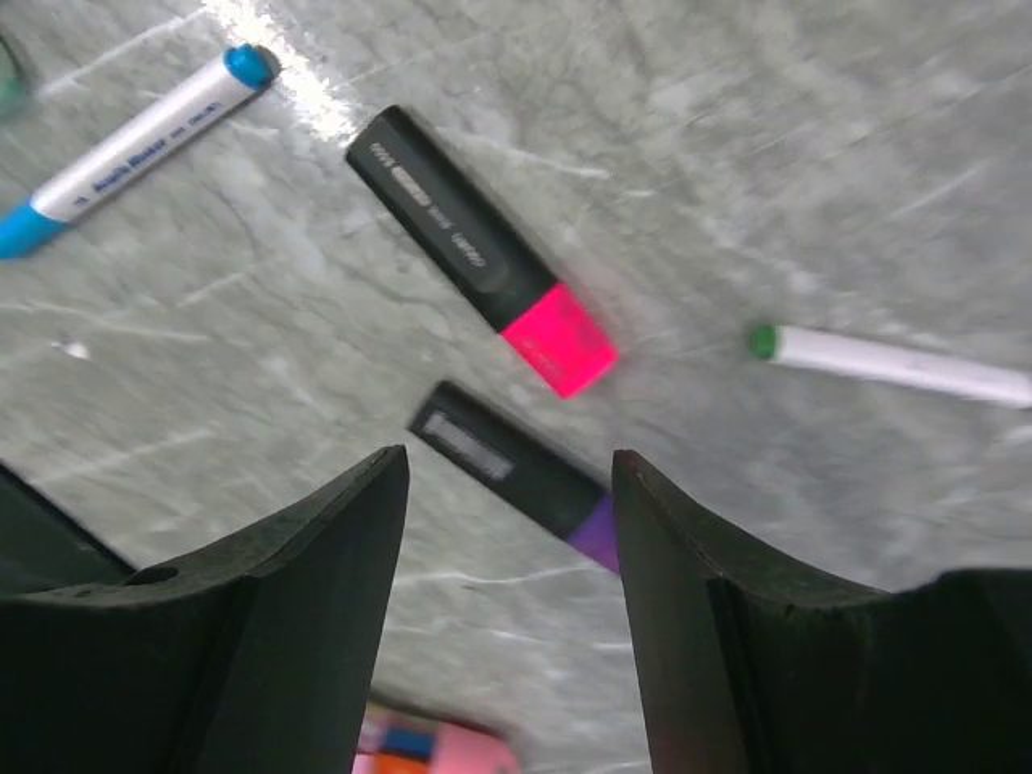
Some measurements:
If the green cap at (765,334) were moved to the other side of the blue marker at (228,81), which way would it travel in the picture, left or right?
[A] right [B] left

[B] left

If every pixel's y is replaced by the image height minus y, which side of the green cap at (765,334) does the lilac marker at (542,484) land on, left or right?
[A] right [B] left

[B] left

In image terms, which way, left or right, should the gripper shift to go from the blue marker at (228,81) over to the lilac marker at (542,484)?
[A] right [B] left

[A] right

